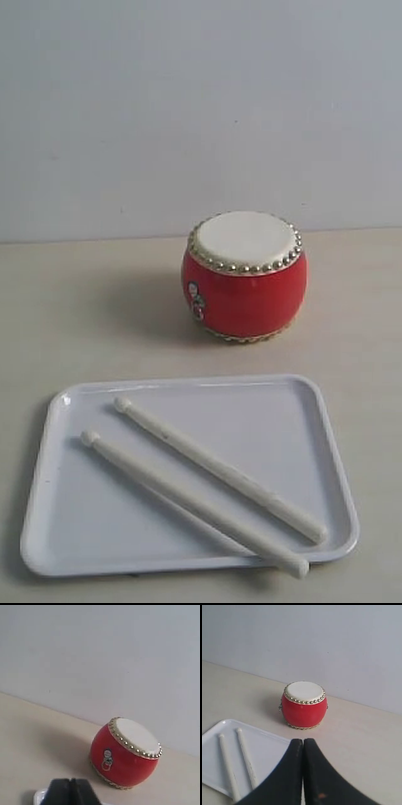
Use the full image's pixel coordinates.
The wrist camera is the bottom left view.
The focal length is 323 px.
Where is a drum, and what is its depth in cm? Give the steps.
Position in the image: (126, 754)
Edge pixels: (98, 732), (150, 775)
Span in the image = √((150 - 98)² + (775 - 732)²) = 67 px
Real span ≈ 13.3 cm
Depth = focal length × real span / span in the image = 323 × 13.3 / 67 = 64.1 cm
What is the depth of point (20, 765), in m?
0.583
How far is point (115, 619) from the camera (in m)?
0.682
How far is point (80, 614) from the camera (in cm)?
66.5
